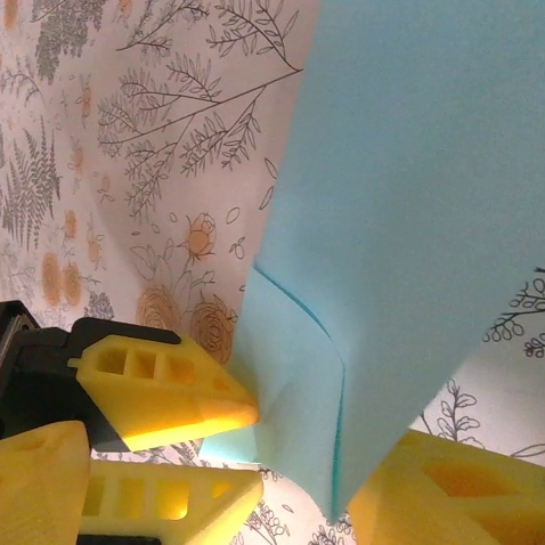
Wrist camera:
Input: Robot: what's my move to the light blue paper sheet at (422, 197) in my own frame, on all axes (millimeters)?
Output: 48 mm right, 44 mm up, 30 mm forward
